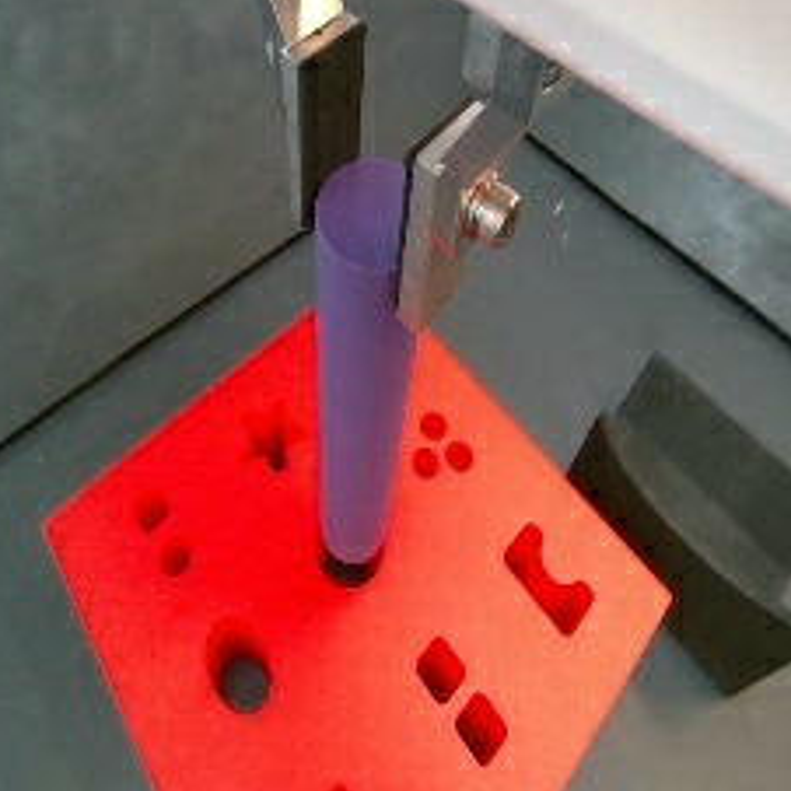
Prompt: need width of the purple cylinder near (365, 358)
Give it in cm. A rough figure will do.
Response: It measures about 3 centimetres.

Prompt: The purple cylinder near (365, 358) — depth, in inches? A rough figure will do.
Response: Somewhere near 6 inches.

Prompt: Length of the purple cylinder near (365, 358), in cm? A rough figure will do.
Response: About 14 centimetres.

